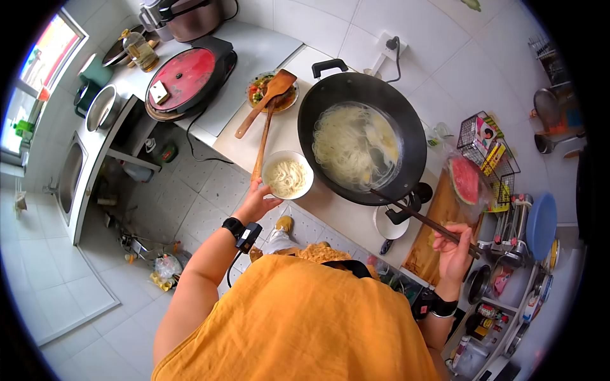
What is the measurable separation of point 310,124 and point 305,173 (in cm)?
14.6

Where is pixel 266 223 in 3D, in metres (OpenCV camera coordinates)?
(-0.181, 0.188, 1.283)

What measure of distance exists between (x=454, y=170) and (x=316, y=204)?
577 millimetres

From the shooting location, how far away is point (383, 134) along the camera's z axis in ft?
1.695

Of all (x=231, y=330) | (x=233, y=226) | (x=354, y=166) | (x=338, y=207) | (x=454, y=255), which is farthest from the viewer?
(x=338, y=207)

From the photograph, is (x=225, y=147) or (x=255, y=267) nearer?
(x=255, y=267)

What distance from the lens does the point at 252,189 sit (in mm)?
513

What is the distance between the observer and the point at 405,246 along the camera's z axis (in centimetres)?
59.3

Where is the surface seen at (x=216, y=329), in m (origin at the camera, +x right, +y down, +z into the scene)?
(-0.084, 0.146, 0.163)

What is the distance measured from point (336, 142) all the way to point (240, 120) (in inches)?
12.77

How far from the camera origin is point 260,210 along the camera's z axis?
488 millimetres

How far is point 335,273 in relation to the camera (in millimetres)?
274

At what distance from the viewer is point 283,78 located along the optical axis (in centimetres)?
55.5

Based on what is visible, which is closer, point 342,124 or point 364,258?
point 342,124

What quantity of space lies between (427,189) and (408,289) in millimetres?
998

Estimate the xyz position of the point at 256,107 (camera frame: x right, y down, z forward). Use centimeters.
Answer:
(-11.7, -27.5, 55.5)

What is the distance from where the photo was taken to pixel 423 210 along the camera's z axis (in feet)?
2.010

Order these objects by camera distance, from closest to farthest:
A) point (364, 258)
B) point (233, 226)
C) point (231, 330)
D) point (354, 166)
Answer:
point (231, 330), point (233, 226), point (354, 166), point (364, 258)

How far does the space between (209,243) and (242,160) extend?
323 millimetres

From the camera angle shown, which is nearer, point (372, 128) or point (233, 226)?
point (233, 226)

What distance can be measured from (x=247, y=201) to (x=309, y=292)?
0.972 ft

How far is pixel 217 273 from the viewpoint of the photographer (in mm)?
351

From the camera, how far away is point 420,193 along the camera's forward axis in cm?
59.4
